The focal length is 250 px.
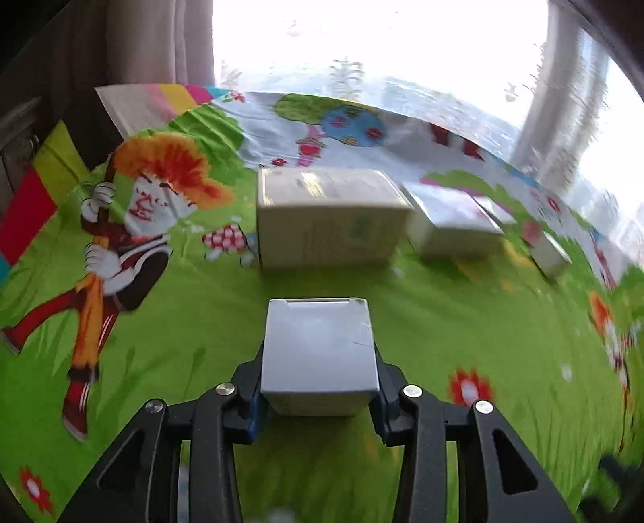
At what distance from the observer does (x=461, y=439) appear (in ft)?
0.201

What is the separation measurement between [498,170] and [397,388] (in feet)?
1.362

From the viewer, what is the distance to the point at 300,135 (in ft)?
1.021

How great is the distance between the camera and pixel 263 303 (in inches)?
5.84

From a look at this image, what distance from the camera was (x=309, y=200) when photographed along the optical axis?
0.135 metres

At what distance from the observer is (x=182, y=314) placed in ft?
0.447

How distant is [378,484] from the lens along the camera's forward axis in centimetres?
8.4

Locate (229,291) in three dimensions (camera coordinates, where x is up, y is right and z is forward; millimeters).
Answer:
(-9, -56, 151)

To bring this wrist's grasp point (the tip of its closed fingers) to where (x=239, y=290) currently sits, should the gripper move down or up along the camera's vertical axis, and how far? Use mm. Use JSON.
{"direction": "up", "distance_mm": 26}

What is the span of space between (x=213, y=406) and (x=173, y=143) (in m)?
0.240

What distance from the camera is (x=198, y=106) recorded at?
23.3 cm

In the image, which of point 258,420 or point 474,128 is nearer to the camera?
point 258,420

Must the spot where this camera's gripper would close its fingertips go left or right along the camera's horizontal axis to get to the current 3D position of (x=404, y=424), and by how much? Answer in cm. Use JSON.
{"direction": "right", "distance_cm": 2.8}

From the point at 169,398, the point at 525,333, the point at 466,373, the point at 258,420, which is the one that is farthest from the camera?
the point at 525,333

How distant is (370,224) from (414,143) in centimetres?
26.5

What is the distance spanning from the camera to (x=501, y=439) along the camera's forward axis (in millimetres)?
47

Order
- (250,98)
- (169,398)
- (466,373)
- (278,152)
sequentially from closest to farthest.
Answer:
(169,398)
(466,373)
(278,152)
(250,98)

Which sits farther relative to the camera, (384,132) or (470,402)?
(384,132)

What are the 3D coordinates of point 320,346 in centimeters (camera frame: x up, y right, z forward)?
(-2.5, 0.1, 8.8)

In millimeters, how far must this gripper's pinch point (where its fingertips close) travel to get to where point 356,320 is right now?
43

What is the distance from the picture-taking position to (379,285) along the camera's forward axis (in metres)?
0.167

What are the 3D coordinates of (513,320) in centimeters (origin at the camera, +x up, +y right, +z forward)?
(-3.6, 16.3, 15.6)

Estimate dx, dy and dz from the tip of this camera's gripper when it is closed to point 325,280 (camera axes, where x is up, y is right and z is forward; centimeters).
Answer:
(3.3, 0.6, 3.4)

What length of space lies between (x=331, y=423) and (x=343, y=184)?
13.8 centimetres

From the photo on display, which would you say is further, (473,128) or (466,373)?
(473,128)

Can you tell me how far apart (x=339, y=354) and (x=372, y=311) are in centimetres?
7.1

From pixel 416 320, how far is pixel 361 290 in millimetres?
42
